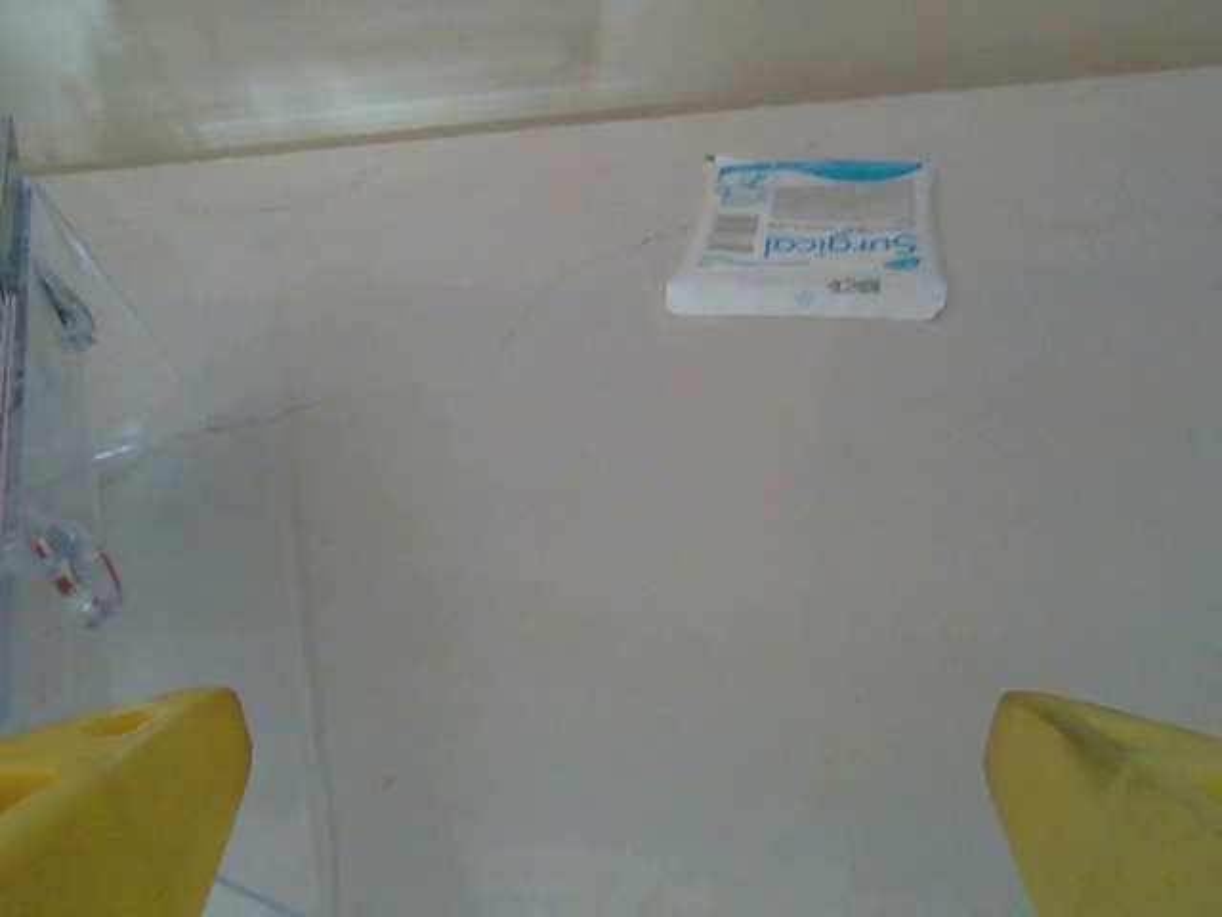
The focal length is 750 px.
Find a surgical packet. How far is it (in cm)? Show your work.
Pixel: (806, 237)
Endpoints: (695, 235), (937, 240)
Span in the image = √((937 - 695)² + (240 - 235)²) = 242 px
True span ≈ 9.4 cm
Depth = focal length × true span / span in the image = 750 × 9.4 / 242 = 29.1 cm
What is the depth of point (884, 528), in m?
0.206
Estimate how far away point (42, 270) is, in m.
0.185
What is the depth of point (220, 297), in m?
0.342
